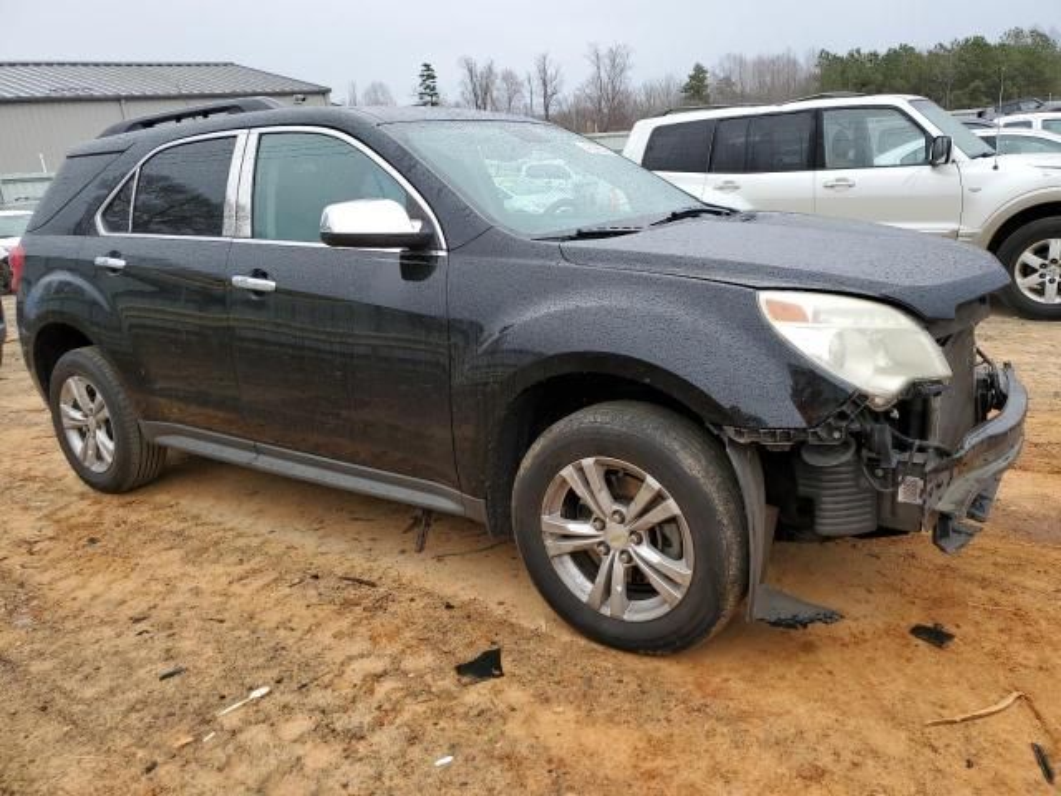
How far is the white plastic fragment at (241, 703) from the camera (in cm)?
290.4
